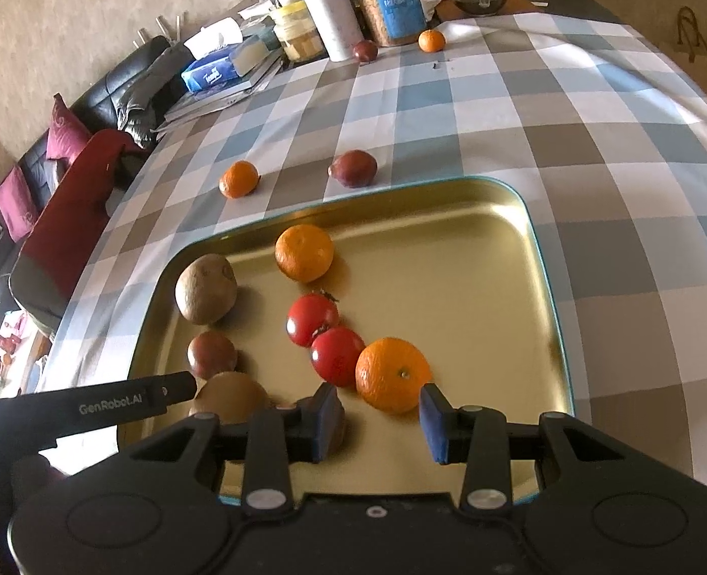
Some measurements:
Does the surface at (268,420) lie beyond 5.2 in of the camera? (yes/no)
No

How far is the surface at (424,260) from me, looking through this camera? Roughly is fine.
Looks like 26 cm.

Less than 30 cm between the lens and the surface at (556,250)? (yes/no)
Yes

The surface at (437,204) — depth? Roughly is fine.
Close to 27 cm.

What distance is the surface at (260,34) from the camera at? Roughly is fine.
69 cm from the camera.

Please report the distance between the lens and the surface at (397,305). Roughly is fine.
Maybe 25 cm.

